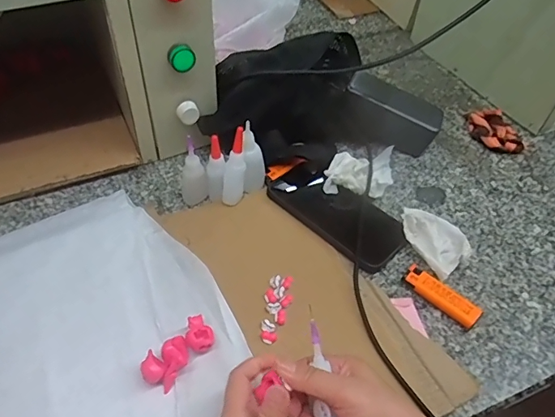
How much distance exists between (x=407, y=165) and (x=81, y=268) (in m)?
0.424

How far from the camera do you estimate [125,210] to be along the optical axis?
50.9cm

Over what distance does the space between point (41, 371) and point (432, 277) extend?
38.5cm

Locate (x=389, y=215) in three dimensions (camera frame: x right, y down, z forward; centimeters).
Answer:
(13.4, 0.9, 55.8)

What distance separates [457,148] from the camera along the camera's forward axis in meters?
0.646

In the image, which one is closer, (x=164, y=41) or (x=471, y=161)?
(x=164, y=41)

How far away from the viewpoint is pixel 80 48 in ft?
2.078

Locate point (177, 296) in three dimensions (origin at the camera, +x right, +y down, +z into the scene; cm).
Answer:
(-10.0, 8.7, 44.3)

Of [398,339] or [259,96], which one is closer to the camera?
[398,339]

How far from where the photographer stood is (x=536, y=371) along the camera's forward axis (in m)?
0.434

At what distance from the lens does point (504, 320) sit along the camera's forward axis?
0.468 metres

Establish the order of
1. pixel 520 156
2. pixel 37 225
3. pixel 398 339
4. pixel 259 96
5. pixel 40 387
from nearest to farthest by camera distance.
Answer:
pixel 40 387
pixel 398 339
pixel 37 225
pixel 259 96
pixel 520 156

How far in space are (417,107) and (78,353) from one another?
1.588 feet

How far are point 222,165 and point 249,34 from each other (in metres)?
0.276

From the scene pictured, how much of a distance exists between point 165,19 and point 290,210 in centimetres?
24.4

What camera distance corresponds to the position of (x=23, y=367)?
37.9cm

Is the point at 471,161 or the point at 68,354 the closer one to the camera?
the point at 68,354

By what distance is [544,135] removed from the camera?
0.669 m

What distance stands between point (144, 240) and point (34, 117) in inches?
11.29

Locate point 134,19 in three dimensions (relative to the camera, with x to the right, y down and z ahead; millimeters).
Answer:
(-143, -188, 454)

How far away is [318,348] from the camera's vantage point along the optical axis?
35.8cm

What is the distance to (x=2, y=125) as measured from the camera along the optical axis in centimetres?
61.0

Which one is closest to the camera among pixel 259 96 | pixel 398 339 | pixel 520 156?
pixel 398 339
